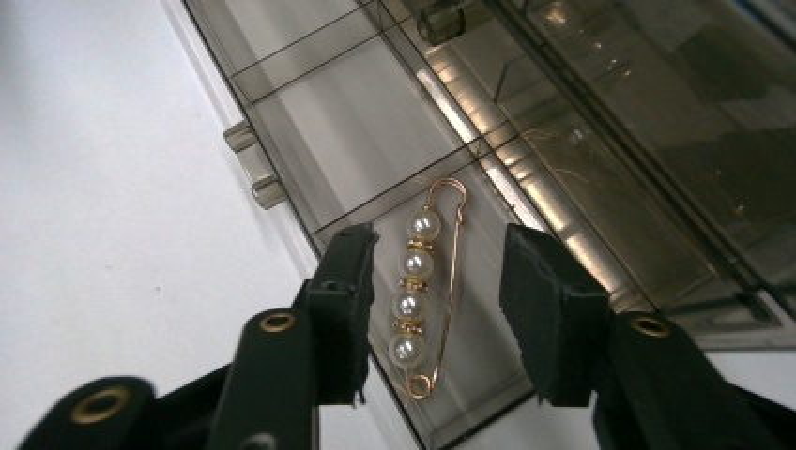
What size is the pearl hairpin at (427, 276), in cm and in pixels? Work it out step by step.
True span: about 7.5 cm
Endpoints: (407, 387), (445, 178)
Apparent span = sqrt((445 - 407)^2 + (387 - 178)^2) = 212 px
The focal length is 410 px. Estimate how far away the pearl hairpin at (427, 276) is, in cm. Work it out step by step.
Depth = focal length * true span / apparent span = 410 * 7.5 / 212 = 14.5 cm
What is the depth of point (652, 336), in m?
0.063
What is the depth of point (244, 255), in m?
0.152
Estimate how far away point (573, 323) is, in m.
0.069
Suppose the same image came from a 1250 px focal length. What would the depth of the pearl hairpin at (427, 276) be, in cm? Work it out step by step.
Depth = focal length * true span / apparent span = 1250 * 7.5 / 212 = 44.2 cm
